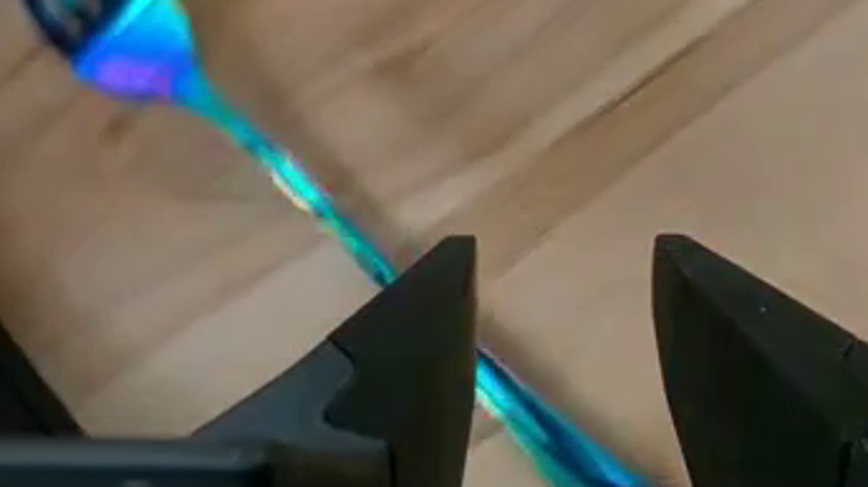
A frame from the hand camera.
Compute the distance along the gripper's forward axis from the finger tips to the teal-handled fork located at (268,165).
6.8 centimetres
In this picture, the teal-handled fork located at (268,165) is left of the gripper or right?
left
